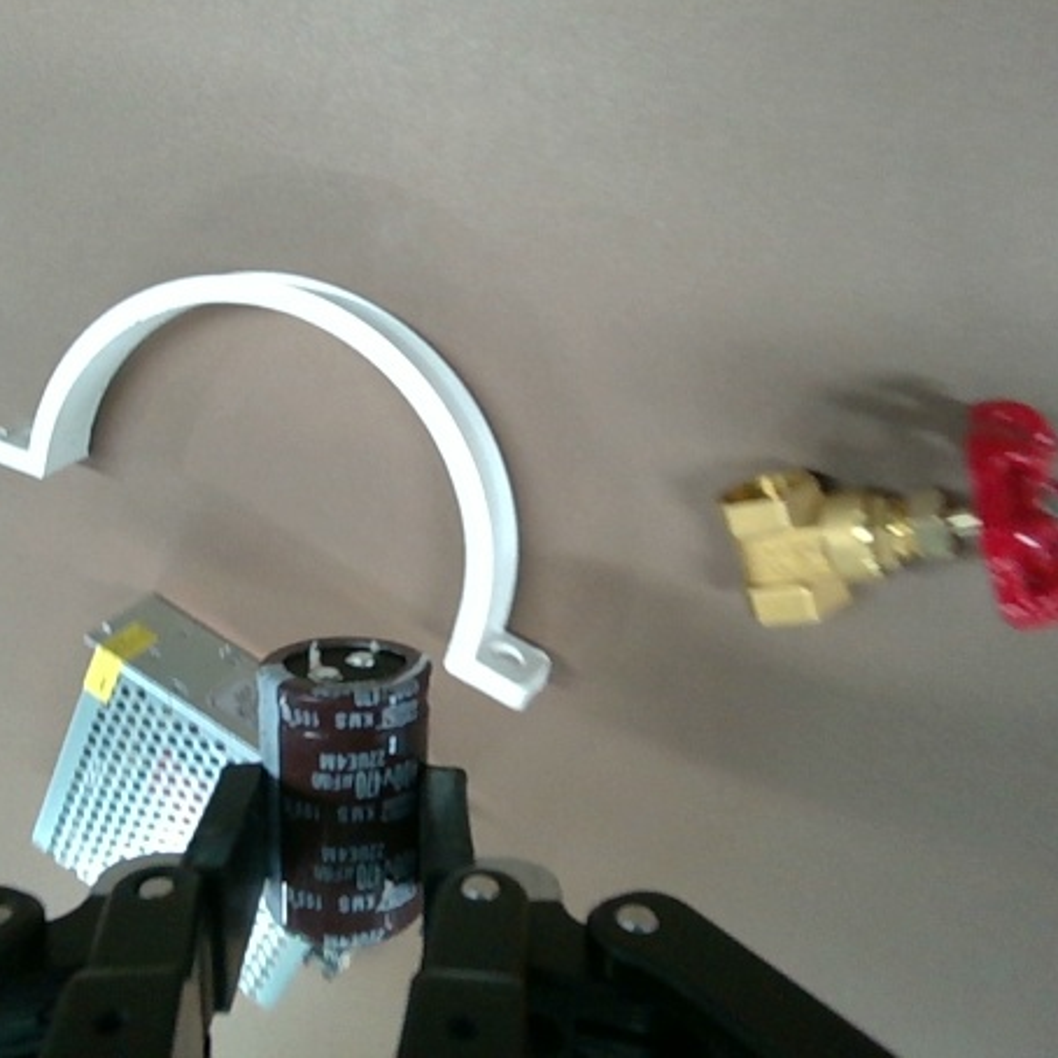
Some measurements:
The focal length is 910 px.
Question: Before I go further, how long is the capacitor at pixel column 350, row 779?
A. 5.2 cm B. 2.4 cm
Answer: A

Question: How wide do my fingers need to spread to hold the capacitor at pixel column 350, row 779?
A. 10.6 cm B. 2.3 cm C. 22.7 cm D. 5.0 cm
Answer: B

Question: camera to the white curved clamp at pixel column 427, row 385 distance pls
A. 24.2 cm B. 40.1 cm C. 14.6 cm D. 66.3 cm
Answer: A

